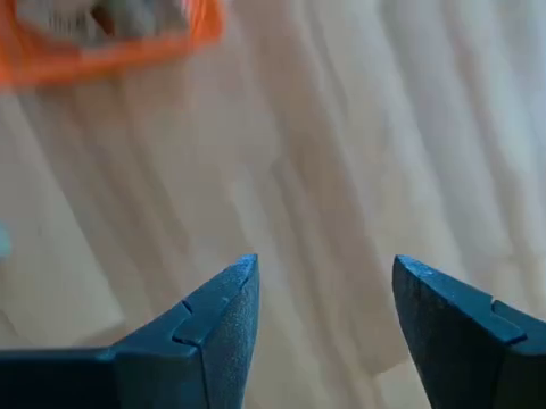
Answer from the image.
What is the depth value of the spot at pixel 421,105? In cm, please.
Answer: 25.2 cm
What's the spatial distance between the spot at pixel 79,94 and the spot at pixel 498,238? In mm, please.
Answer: 300 mm
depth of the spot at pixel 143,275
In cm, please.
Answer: 23.0 cm
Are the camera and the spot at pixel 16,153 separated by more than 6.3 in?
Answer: yes
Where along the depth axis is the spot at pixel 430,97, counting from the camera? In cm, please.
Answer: 25.2 cm
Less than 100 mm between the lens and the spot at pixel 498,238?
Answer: no
